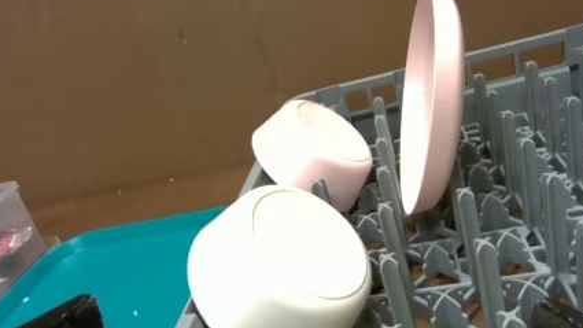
Behind pixel (537, 261), at a greater camera distance, sits pixel (168, 59), by 0.32 m.
Pixel (110, 4) appears at a camera distance of 0.61 m.
Looking at pixel (320, 50) and pixel (476, 83), the camera sits closer to pixel (476, 83).
Of pixel (375, 59) and pixel (306, 114), the more remote from the camera is pixel (375, 59).
